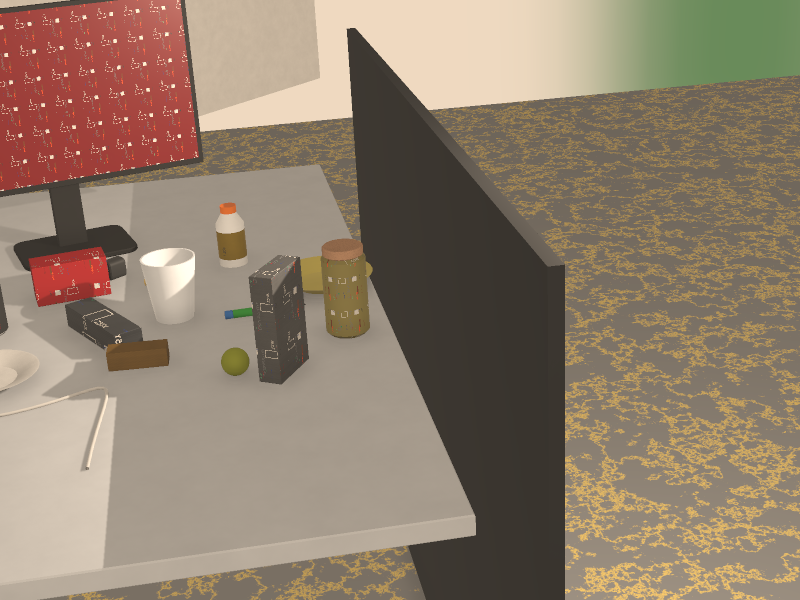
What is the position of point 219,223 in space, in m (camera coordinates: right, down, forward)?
(-0.334, -0.142, 2.244)

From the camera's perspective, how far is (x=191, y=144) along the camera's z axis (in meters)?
2.437

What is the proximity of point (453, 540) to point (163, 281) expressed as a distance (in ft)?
2.248

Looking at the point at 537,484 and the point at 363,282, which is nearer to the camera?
the point at 537,484

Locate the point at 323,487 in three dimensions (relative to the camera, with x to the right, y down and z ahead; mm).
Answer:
(-96, 236, 1523)

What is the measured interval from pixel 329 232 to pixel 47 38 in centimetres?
64.6

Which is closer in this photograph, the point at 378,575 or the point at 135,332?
the point at 135,332

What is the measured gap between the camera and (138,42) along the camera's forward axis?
2.325 meters

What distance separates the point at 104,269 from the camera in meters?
2.154

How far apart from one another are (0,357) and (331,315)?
527 mm

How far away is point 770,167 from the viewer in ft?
17.457

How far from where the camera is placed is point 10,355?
1.915 m

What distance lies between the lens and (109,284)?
2167mm

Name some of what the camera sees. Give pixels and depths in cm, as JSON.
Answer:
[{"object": "box", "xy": [279, 318], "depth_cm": 177.1}]

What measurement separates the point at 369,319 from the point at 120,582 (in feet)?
2.275

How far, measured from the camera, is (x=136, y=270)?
7.480 ft

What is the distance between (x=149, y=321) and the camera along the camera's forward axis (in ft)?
6.721

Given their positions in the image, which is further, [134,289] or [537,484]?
[134,289]
